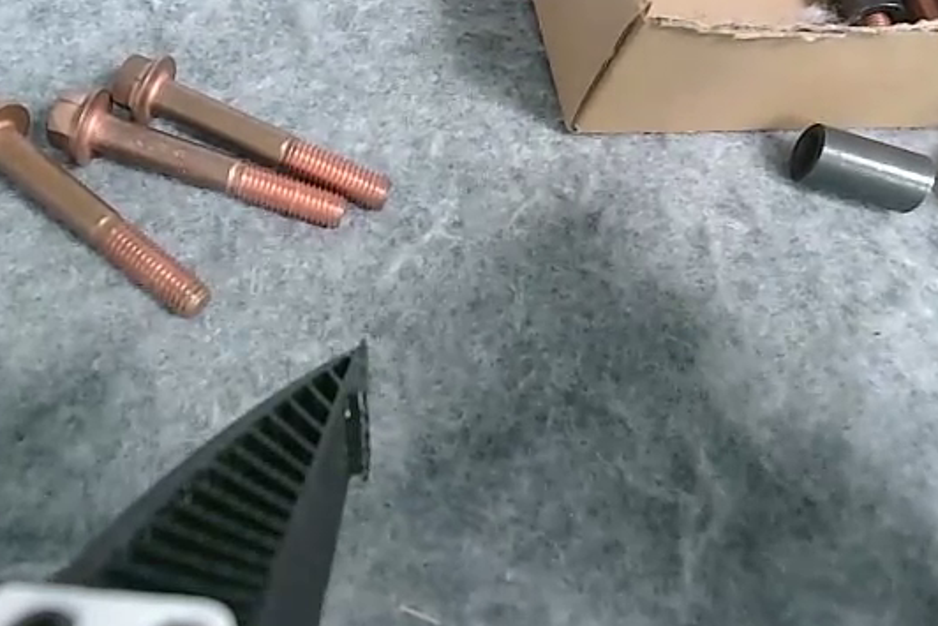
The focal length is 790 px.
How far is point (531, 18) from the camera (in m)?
0.25
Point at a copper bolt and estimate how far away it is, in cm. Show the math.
Location: (83, 127)
Edges: (51, 116), (291, 178)
Span in pixels = √((291 - 51)² + (178 - 116)²) = 248 px
Real span ≈ 6.0 cm
Depth = focal length · real span / span in pixels = 790 · 6.0 / 248 = 19.1 cm
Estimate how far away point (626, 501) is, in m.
0.18
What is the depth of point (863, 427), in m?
0.20
